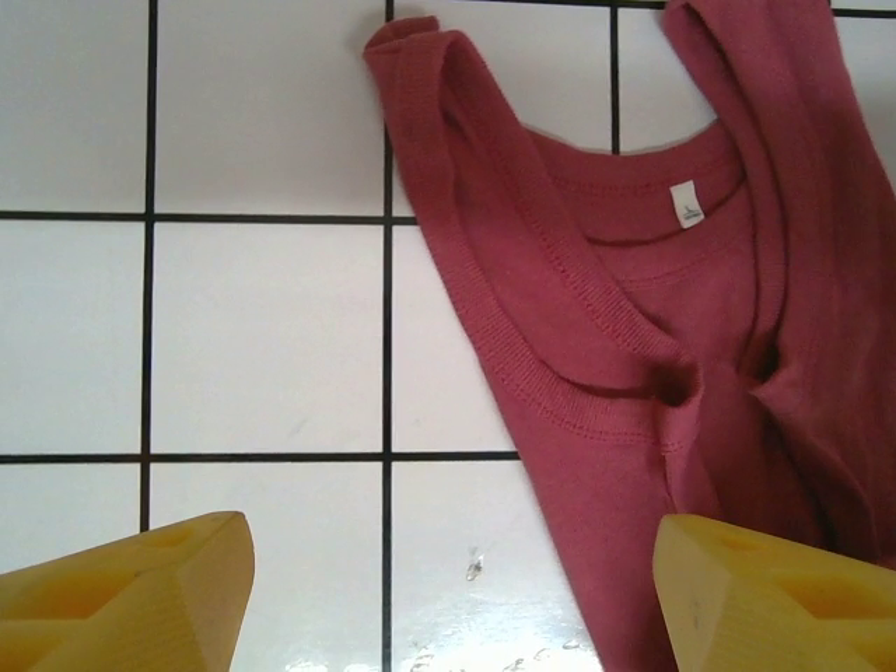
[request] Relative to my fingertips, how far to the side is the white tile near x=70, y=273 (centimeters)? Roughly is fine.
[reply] 16 left
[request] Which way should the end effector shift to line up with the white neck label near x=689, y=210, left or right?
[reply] right
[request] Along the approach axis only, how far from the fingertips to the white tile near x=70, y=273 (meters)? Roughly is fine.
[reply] 0.15
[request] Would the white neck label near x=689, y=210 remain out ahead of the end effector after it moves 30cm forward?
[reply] No.
